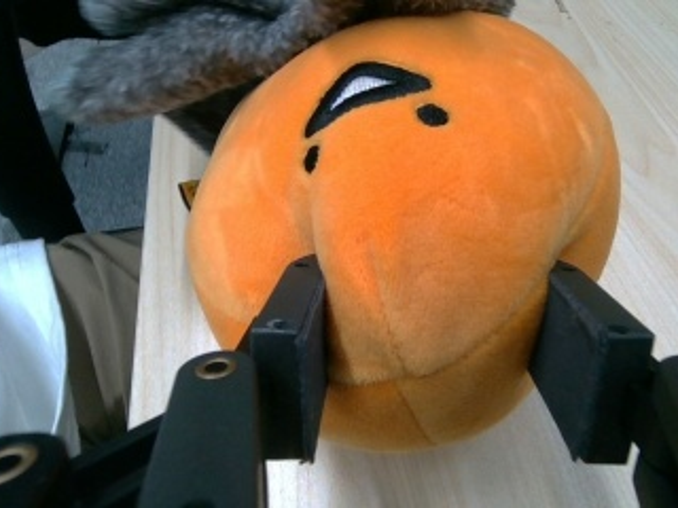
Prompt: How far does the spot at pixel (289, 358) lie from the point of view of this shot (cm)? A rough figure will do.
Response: 7 centimetres.

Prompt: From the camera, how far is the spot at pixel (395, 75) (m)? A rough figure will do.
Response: 0.09 metres.

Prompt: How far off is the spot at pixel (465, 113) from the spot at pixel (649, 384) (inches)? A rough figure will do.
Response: 2 inches.

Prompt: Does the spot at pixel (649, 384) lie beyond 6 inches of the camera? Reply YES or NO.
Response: NO.

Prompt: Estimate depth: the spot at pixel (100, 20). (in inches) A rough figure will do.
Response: 6 inches.

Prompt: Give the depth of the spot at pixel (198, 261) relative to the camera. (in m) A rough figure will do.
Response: 0.10 metres.

